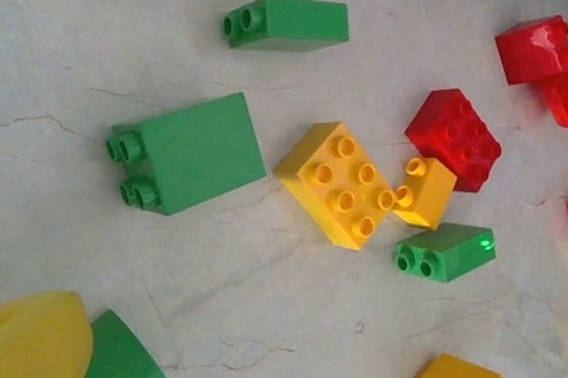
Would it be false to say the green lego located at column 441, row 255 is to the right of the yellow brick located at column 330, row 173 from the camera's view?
no

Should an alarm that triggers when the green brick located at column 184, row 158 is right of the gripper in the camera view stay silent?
yes

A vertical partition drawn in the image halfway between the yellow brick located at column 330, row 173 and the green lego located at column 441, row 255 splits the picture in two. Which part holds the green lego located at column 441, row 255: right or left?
right

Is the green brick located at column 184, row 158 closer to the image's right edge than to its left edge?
no

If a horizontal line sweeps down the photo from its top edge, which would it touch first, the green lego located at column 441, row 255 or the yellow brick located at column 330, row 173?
the yellow brick

